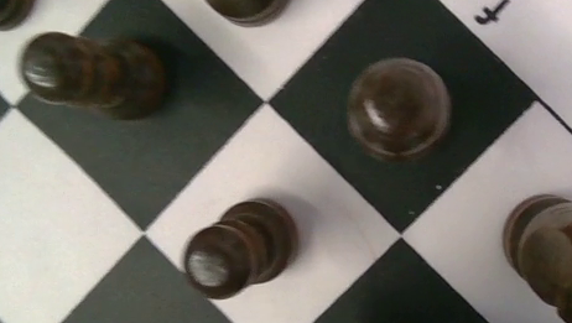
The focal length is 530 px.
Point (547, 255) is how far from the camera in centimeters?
6.9 cm
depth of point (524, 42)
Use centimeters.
9.5 cm
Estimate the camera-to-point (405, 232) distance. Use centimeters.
10.1 cm
